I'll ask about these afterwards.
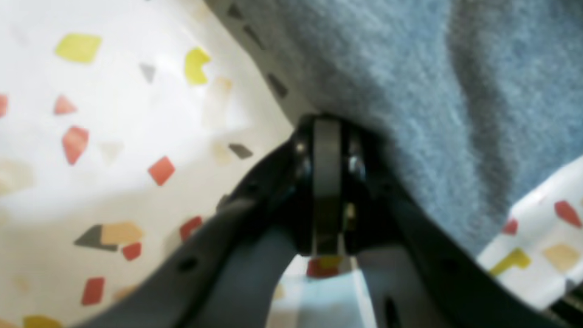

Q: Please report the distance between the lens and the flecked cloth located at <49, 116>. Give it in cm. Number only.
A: 10.9
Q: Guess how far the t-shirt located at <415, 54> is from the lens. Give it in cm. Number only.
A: 10.4
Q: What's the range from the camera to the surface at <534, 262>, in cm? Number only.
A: 11.9
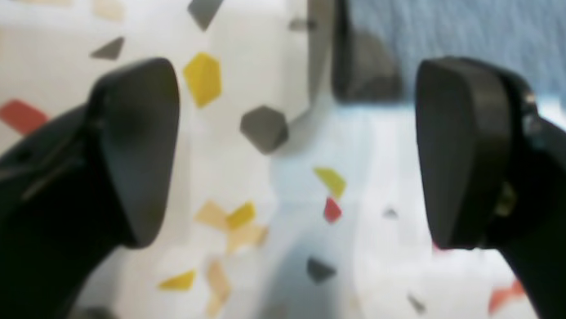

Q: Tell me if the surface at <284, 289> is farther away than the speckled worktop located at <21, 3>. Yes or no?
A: yes
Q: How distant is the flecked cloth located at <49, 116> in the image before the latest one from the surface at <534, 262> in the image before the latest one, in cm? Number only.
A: 17.6
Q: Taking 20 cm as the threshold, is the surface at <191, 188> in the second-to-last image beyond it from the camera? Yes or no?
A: no
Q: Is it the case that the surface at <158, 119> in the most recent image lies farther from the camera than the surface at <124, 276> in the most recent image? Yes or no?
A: no
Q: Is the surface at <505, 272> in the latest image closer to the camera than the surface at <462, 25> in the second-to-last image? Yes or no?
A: no
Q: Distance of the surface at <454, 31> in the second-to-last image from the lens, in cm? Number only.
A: 11.1
